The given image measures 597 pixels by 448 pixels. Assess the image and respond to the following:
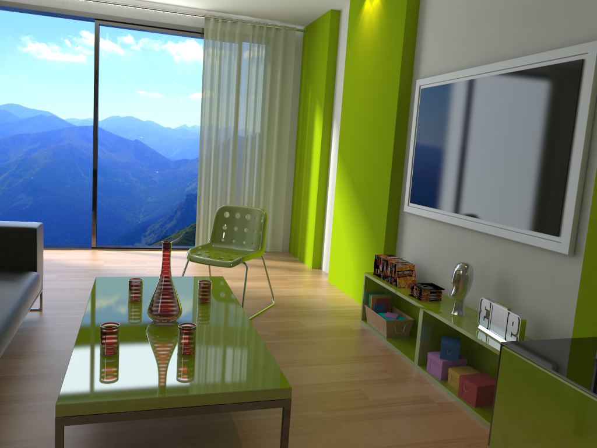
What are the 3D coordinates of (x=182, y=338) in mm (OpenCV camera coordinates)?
(-481, 474, 2140)

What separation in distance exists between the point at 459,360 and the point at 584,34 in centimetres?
175

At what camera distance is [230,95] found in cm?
574

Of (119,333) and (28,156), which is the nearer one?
(119,333)

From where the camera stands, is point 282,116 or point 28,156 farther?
point 28,156

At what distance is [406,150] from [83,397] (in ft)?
9.22

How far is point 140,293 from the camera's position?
9.25ft

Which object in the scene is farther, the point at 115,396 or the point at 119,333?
the point at 119,333

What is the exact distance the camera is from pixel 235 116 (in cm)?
575

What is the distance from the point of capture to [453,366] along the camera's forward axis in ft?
9.46

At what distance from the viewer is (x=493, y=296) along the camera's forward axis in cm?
285

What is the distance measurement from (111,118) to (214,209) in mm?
6566

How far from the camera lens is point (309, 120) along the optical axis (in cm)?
569

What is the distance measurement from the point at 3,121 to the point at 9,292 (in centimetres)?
906

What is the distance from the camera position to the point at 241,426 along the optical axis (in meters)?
2.29

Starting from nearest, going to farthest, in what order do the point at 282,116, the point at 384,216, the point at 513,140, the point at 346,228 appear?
the point at 513,140, the point at 384,216, the point at 346,228, the point at 282,116

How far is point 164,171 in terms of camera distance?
11.7 m

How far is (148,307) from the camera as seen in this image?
250cm

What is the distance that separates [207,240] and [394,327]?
3010mm

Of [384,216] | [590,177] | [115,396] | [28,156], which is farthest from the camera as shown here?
[28,156]

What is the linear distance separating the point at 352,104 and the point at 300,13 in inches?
57.2

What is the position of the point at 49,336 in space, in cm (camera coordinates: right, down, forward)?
(-152, 69, 316)

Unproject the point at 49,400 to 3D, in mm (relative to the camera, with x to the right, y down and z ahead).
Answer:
(-1152, 817, 2396)
